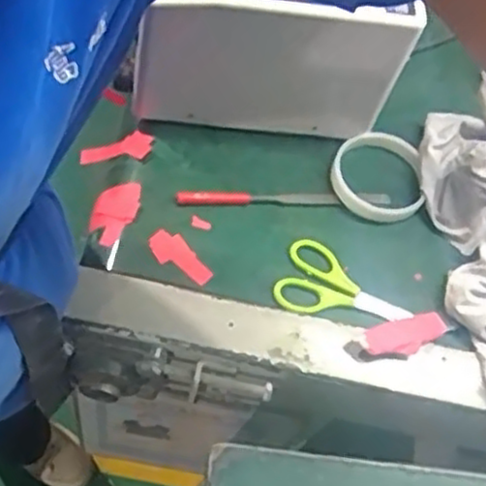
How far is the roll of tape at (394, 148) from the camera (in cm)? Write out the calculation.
Opposite edges: (329, 177), (421, 177)
True span ≈ 7.9 cm
Span in pixels = 421 - 329 = 92 px
Focal length ≈ 740 px
Distance from the camera = focal length * true span / span in pixels = 740 * 7.9 / 92 = 63.5 cm
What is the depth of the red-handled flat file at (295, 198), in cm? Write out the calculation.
Opposite edges: (175, 198), (390, 198)
True span ≈ 18.1 cm
Span in pixels = 390 - 175 = 215 px
Distance from the camera = focal length * true span / span in pixels = 740 * 18.1 / 215 = 62.3 cm
